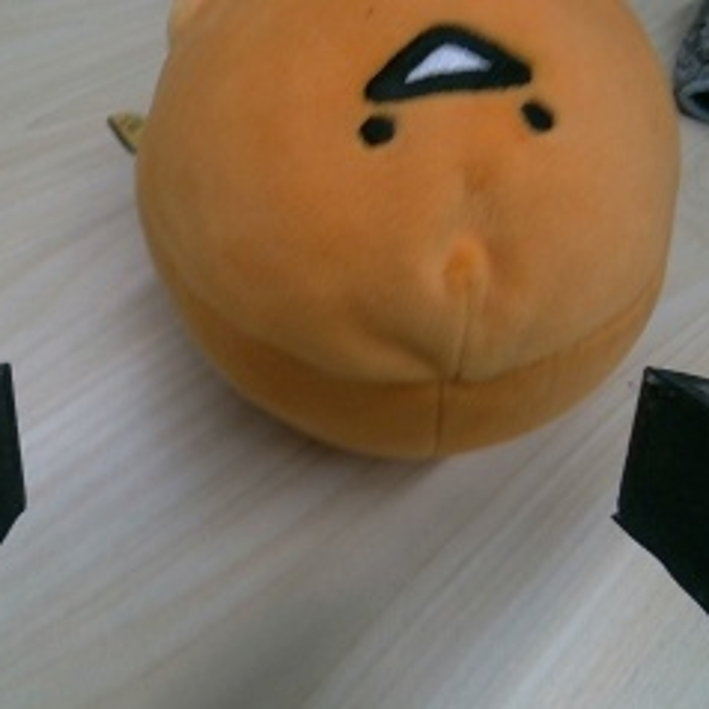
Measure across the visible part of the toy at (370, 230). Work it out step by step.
True span ~ 11.1 cm
Edges: (147, 230), (671, 230)
Span in pixels = 671 - 147 = 524 px
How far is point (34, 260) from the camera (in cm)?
20.4
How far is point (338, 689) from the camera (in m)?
0.146
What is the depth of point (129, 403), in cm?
18.0
